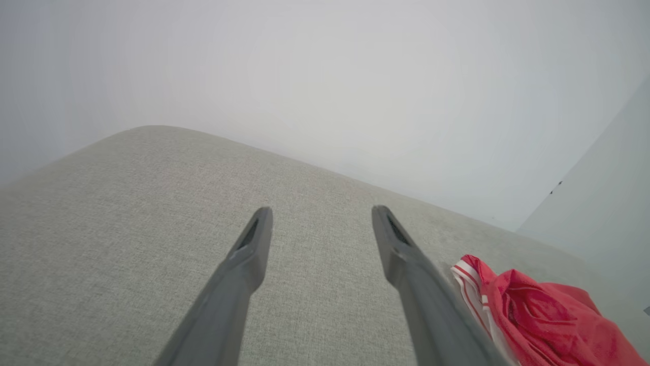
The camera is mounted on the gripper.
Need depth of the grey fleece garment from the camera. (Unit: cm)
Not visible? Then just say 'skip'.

skip

When you look at this picture and think about how far things are from the camera, which would you say is nearer, pixel (x=95, y=275) or pixel (x=289, y=42)?

Pixel (x=95, y=275).

Need depth of the garment from the camera. (Unit: cm)
Not visible? Then just say 'skip'.

About 21.7 cm.

